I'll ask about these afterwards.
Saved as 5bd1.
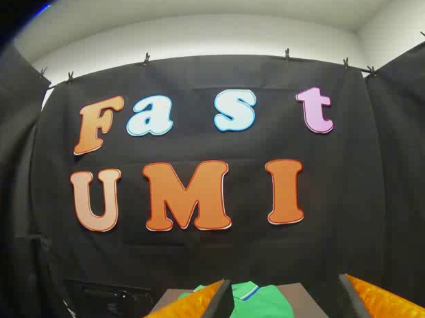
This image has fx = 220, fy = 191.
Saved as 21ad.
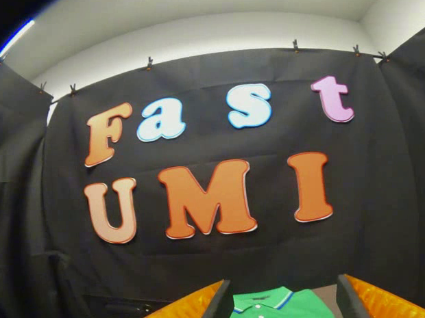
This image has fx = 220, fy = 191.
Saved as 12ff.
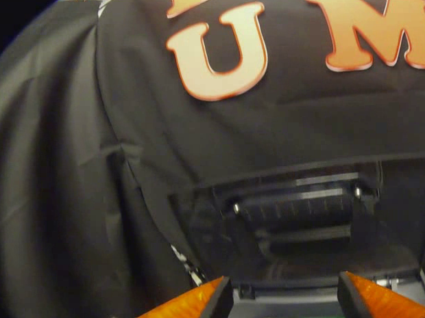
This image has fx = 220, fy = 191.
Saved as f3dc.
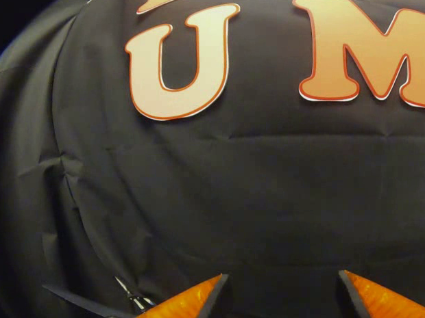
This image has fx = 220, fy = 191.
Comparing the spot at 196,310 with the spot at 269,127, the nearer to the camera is the spot at 196,310.
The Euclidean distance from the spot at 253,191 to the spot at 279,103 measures 21 centimeters.
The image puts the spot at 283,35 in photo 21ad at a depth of 119 centimeters.
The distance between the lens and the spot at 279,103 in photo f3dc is 41 centimeters.
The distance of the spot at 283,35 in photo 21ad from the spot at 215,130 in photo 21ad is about 92 centimeters.
